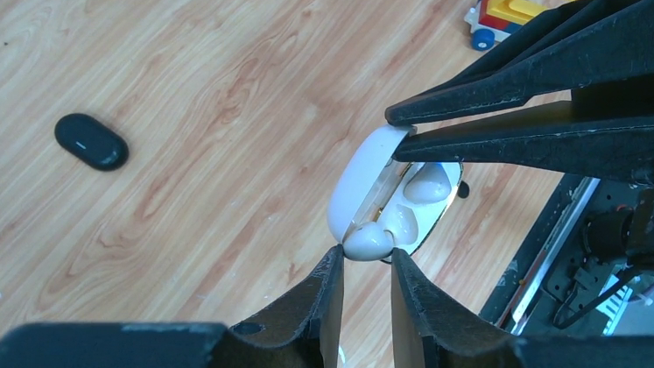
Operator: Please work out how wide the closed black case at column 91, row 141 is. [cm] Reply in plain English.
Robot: A grasp on the closed black case at column 91, row 141 requires a jaw opening of about 3.8 centimetres.
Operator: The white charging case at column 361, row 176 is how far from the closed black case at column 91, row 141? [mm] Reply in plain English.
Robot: The distance separating the closed black case at column 91, row 141 and the white charging case at column 361, row 176 is roughly 338 millimetres.
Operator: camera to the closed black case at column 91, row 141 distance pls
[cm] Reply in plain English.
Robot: The range from the camera to the closed black case at column 91, row 141 is 35.3 centimetres.
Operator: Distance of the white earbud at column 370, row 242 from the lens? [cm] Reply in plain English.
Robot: From the lens, the white earbud at column 370, row 242 is about 14.8 centimetres away.
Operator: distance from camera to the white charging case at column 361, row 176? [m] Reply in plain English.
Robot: In this image, the depth of the white charging case at column 361, row 176 is roughly 0.143 metres.
